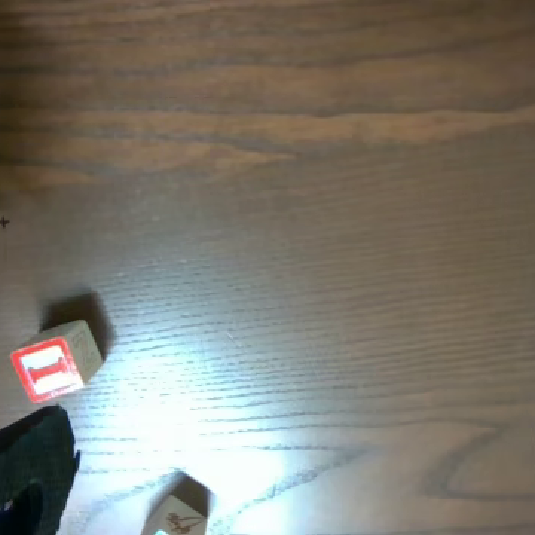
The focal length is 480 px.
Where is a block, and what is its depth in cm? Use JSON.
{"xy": [58, 358], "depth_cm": 24.6}
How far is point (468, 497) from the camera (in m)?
0.310
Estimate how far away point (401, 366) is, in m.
0.290
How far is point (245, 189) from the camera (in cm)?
26.4
